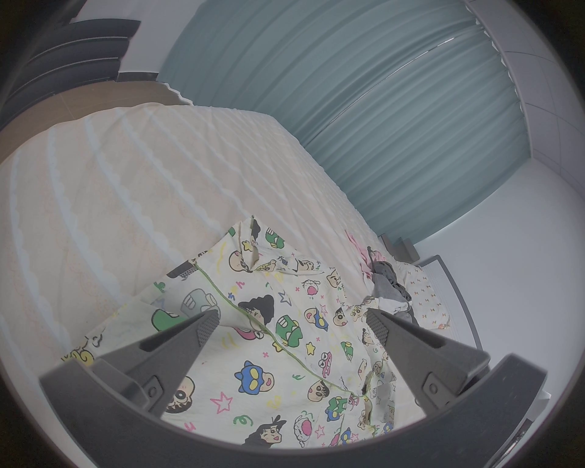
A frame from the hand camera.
Question: Along the viewing direction, how far away is the spot at <296, 350>? (in inches)
Answer: 7.6 inches.

Question: Along the viewing direction, how far away is the spot at <262, 112>? (in inches)
Answer: 42.3 inches.

Question: Along the viewing direction, how far away is the spot at <317, 354>? (in inches)
Answer: 8.6 inches.

Question: Along the viewing direction, how far away is the spot at <325, 285>? (in inches)
Answer: 12.8 inches.

Question: Along the viewing direction, how far away is the spot at <251, 238>? (in inches)
Answer: 10.2 inches.

Question: Along the viewing direction, how far away is the spot at <160, 230>? (in inches)
Answer: 6.3 inches.

